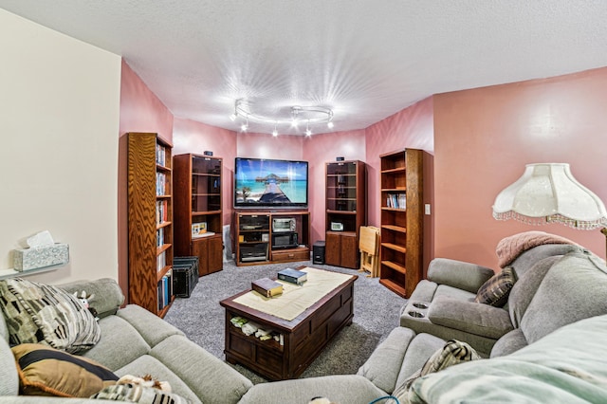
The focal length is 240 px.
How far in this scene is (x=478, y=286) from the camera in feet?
7.35

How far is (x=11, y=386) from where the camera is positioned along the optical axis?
696 millimetres

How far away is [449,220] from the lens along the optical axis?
300cm

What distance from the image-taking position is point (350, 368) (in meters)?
1.88

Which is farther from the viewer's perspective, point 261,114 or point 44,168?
point 261,114

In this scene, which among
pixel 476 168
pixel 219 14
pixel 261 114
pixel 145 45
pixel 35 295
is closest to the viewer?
pixel 35 295

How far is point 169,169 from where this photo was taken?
304 centimetres

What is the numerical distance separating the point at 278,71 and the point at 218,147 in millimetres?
2573

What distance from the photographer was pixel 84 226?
2.07 metres

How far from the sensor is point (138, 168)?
239 centimetres

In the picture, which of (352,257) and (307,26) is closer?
(307,26)

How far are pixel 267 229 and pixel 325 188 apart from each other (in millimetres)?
1365

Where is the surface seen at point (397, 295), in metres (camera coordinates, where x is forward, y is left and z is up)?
(3.28, -1.27, -1.26)

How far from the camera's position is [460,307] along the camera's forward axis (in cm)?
161

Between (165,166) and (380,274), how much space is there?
134 inches

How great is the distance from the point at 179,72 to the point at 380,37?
2.01 m

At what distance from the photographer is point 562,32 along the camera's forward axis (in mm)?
1854

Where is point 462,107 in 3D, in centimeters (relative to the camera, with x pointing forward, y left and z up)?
(289, -188, 112)

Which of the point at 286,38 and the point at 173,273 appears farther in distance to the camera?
the point at 173,273

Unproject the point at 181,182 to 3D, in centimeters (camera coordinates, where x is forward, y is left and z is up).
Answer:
(385, 193, 31)

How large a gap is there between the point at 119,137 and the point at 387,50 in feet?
8.35

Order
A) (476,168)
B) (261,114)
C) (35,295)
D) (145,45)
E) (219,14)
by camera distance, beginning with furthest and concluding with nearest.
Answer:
(261,114)
(476,168)
(145,45)
(219,14)
(35,295)

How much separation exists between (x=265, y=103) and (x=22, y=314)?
120 inches
